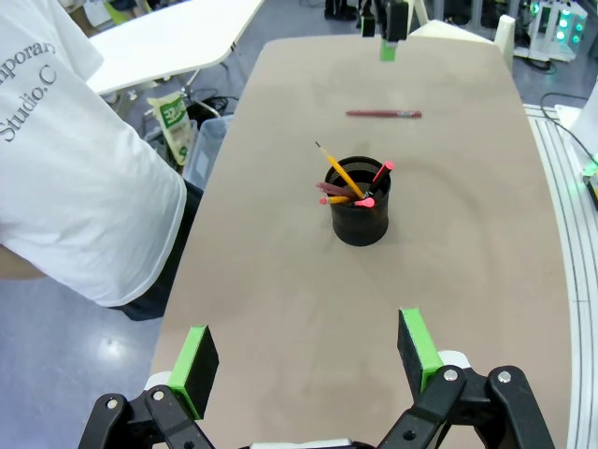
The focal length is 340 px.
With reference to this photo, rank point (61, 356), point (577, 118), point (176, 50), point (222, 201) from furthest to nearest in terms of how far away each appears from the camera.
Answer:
point (61, 356) > point (176, 50) > point (577, 118) > point (222, 201)

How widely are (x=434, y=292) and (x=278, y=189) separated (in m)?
0.293

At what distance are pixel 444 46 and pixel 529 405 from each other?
2.719ft

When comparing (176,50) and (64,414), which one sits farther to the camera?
(64,414)

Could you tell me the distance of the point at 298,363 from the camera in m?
0.419

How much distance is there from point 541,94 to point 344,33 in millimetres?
1558

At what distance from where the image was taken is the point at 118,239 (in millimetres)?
540

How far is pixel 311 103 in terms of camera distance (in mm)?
644

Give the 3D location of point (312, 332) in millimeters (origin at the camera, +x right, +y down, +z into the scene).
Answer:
(15, 134, 435)

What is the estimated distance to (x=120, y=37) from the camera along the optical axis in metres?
1.133

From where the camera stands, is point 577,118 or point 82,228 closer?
point 82,228

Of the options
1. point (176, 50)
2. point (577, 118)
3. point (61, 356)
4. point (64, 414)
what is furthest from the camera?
point (61, 356)

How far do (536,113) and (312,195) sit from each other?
2.185ft

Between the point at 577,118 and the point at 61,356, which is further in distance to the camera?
the point at 61,356

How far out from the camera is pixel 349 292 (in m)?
0.453

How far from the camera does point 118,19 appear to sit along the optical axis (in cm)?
220.3

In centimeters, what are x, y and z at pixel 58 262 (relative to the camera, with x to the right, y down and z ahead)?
(-41.7, 5.3, 47.7)

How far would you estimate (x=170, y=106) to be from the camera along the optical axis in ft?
5.501

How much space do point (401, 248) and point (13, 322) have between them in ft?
8.564

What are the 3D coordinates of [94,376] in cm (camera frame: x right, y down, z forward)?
(-109.7, 77.1, 145.5)

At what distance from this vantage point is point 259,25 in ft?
8.838

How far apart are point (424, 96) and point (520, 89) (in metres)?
1.770

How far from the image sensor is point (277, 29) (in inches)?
102.00
